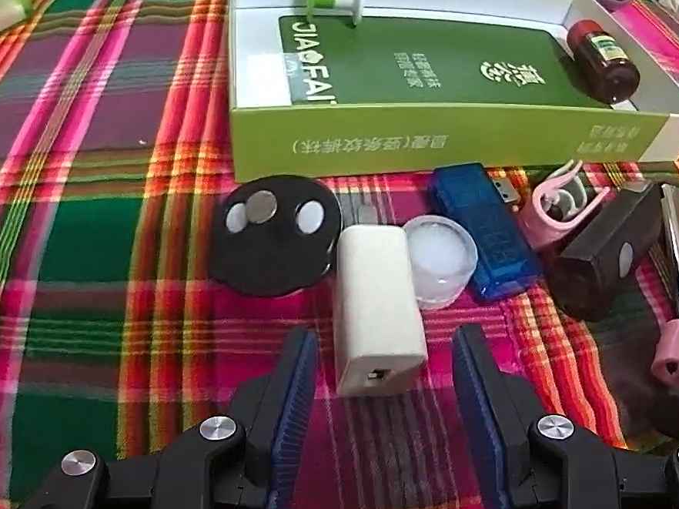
If the gripper drifted off the brown bottle at column 610, row 75 and ended up over the white charger block at column 379, row 329, which way did it drift, left or right?
left
If a function returns true when its first argument is nearer the camera, does `check(the brown bottle at column 610, row 75, the white charger block at column 379, row 329)` return true?
no
With depth measured from the camera, does `depth(the white lid) > depth(the brown bottle at column 610, row 75)` hold?
no
If the white lid should be pushed toward the brown bottle at column 610, row 75, do the fingers go on its right or left side in the camera image?
left
In a right-to-left scan of the image, is the white lid met before or after the midpoint?
before
